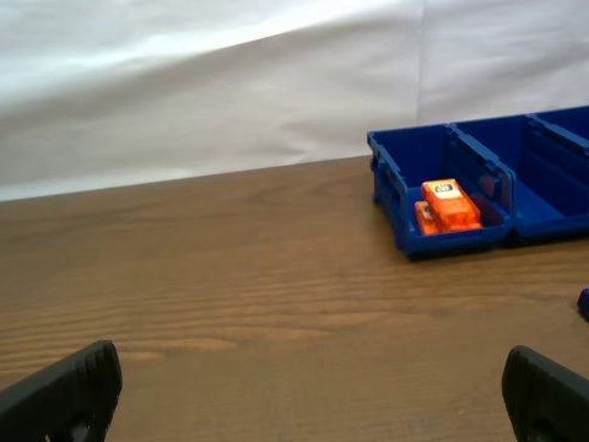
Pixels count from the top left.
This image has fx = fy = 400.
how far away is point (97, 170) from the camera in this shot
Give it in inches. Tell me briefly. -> 24.1 in, roughly.
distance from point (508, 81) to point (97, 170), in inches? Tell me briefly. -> 24.6 in or so.
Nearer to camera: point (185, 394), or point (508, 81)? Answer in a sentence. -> Point (185, 394) is closest.
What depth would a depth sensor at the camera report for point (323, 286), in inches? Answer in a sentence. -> Its depth is about 14.7 in.
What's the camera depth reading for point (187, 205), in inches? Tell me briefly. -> 21.5 in, roughly.
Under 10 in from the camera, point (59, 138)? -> no
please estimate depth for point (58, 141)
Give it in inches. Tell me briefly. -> Roughly 23.2 in from the viewpoint.
